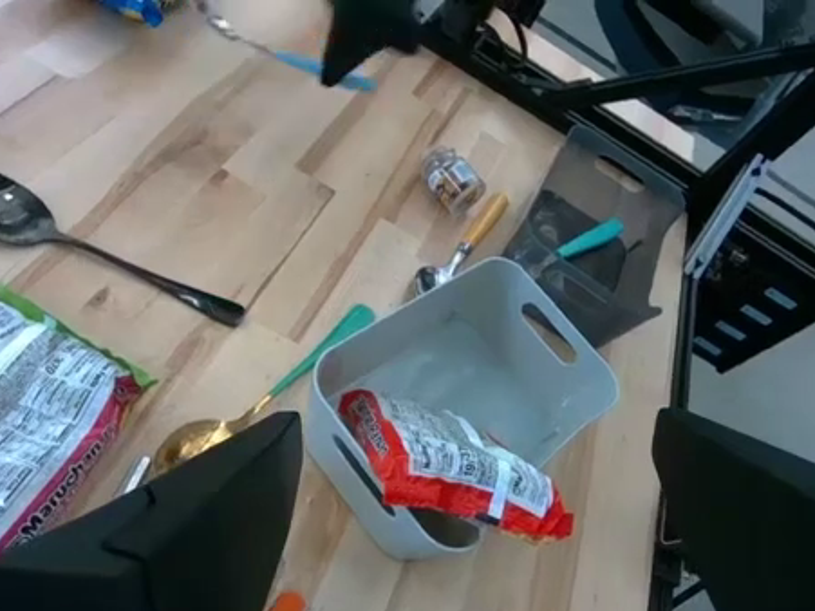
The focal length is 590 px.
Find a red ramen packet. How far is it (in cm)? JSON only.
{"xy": [450, 472], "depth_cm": 30.3}
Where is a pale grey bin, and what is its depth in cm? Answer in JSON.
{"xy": [454, 353], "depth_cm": 47.1}
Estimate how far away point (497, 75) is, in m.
0.677
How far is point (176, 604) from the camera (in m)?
0.065
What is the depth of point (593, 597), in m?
0.415
